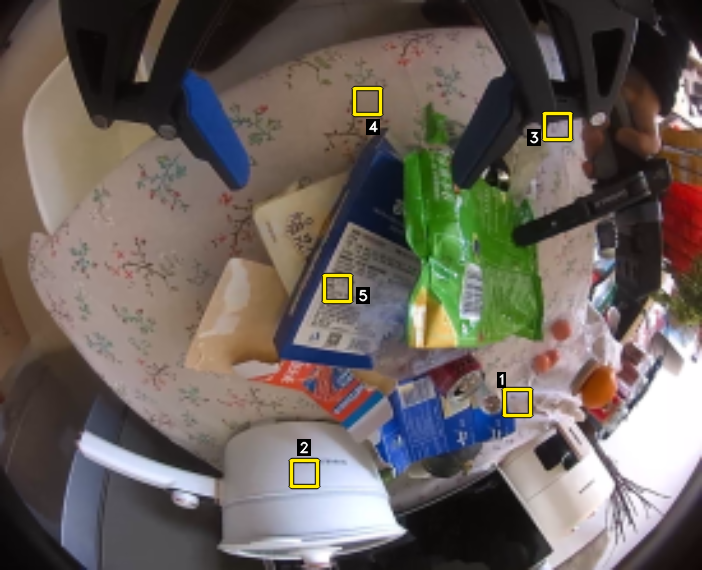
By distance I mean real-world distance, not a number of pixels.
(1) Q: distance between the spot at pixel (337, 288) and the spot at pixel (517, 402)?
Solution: 54.0 centimeters
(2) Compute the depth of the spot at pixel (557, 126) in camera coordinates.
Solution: 23.2 centimeters
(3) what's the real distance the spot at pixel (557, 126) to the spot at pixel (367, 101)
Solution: 25.7 centimeters
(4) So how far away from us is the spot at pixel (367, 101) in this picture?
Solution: 18.7 centimeters
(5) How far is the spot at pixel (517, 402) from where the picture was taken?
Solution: 44.4 centimeters
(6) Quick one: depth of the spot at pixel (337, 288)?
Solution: 18.1 centimeters
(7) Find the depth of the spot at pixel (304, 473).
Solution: 21.8 centimeters
